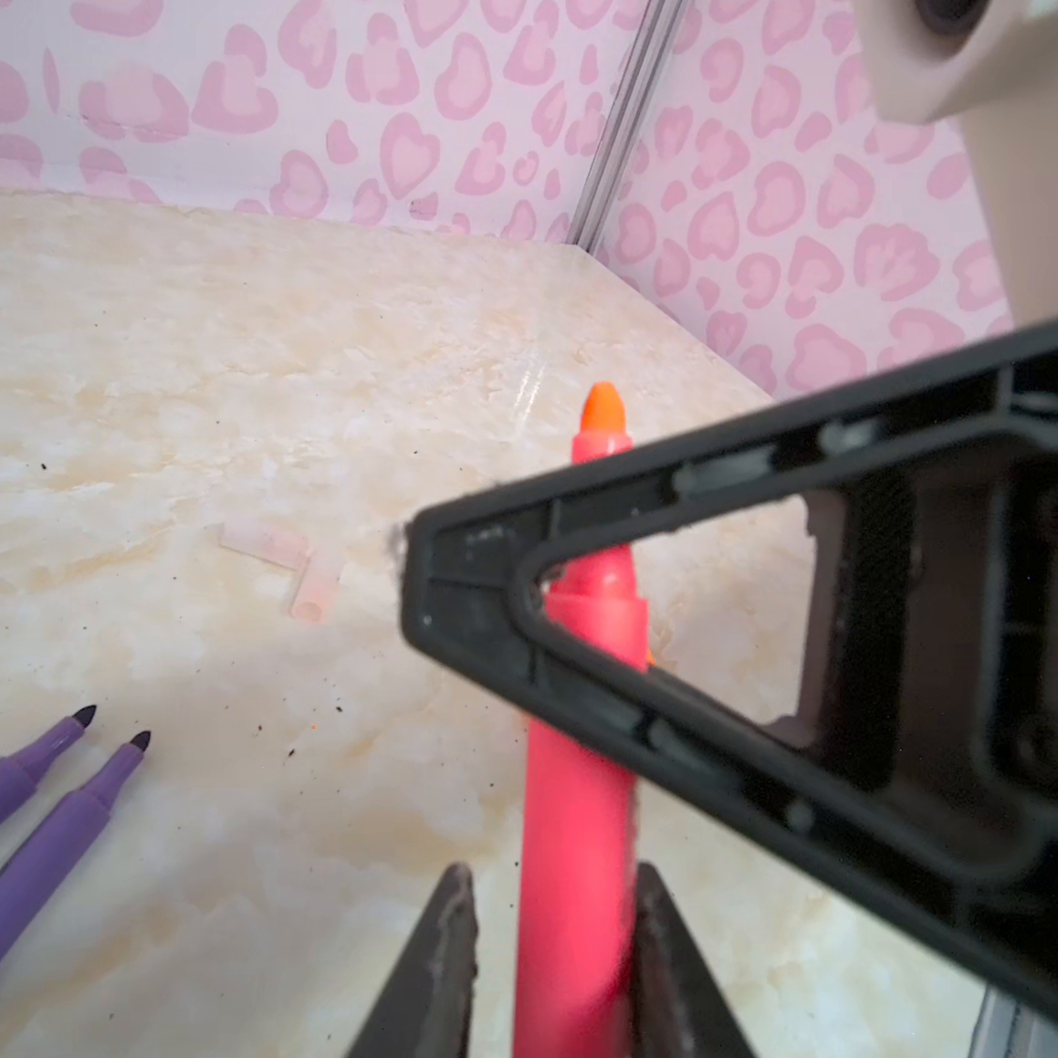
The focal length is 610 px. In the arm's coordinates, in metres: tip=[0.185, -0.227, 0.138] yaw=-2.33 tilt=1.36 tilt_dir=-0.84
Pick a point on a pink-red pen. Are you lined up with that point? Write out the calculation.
Pink-red pen: at (574, 806)
Where the gripper would land if lowered vertically: (540, 902)
Offset right in the picture: about -0.005 m (measured in the arm's xy plane; from this camera angle, the point appears right of the landing spot)
Offset up in the picture: about -0.001 m
Picture right, in the arm's axes = (cos(yaw), sin(yaw)) = (cos(-2.33), sin(-2.33)) = (-0.688, -0.725)
Picture up, in the arm's axes = (-sin(yaw), cos(yaw)) = (0.725, -0.688)
Move = offset right * picture right + offset up * picture up = -0.005 * (-0.688, -0.725) + (-0.001) * (0.725, -0.688) = (0.003, 0.004) m
New position = tip + move = (0.185, -0.227) + (0.003, 0.004) = (0.188, -0.223) m
Distance to move = sqrt(0.003^2 + 0.004^2) = 0.005 m
Lined up (within 0.02 m)? 0.005 < 0.02, so yes
